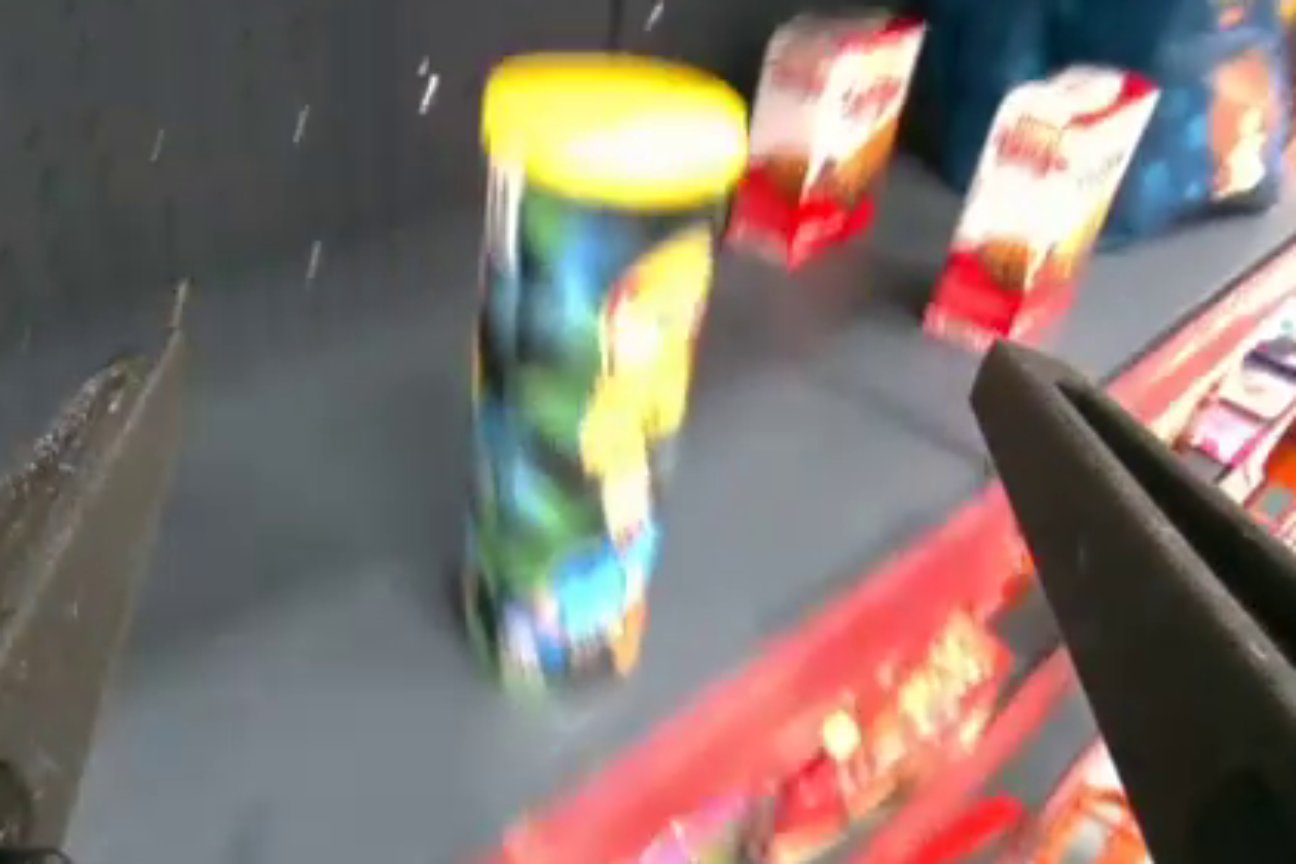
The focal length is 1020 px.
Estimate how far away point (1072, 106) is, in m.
0.45
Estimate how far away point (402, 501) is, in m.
0.41
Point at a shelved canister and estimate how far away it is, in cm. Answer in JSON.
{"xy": [615, 140], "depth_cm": 22.3}
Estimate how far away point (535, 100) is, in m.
0.24
